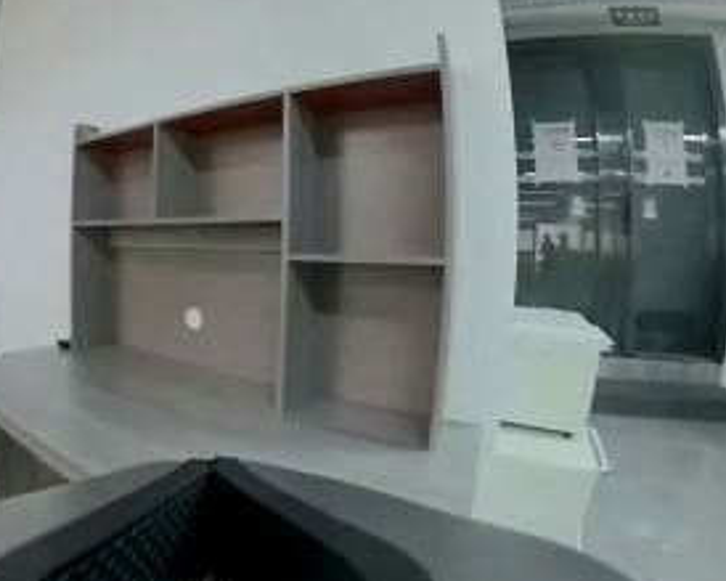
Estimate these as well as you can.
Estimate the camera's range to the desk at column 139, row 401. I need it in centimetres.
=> 62.5
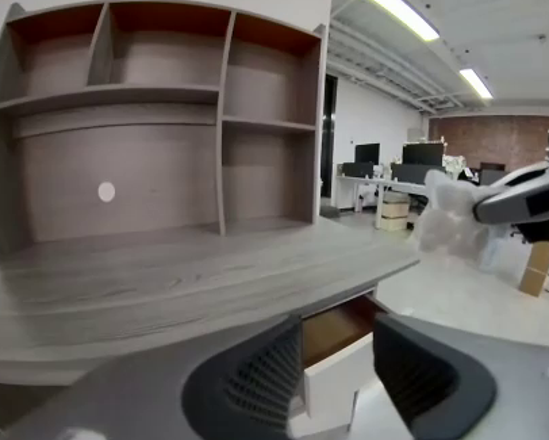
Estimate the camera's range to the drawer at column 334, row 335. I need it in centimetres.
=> 33.4
